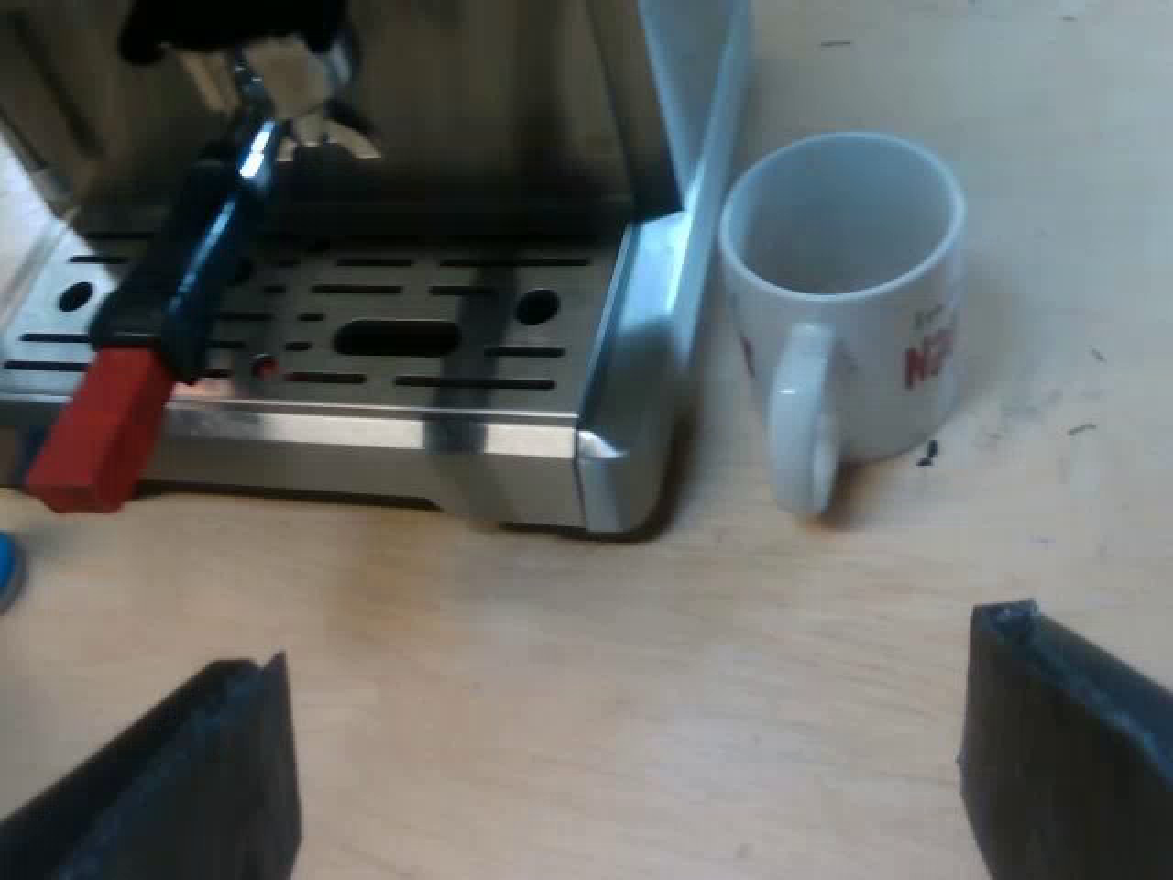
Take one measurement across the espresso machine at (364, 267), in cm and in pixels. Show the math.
Real span ~ 32.5 cm
Endpoints: (21, 267), (708, 267)
Span in pixels = 708 - 21 = 687 px
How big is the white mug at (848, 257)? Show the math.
Real span ~ 12.1 cm
Endpoints: (820, 136), (895, 453)
Span in pixels = sqrt((895 - 820)**2 + (453 - 136)**2) = 326 px
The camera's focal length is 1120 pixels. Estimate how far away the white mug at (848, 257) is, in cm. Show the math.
Distance = focal length * real span / span in pixels = 1120 * 12.1 / 326 = 41.6 cm
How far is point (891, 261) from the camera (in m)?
0.428
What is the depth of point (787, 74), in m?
0.583
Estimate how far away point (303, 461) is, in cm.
44.4
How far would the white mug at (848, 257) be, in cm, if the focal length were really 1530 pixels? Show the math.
Distance = focal length * real span / span in pixels = 1530 * 12.1 / 326 = 56.8 cm
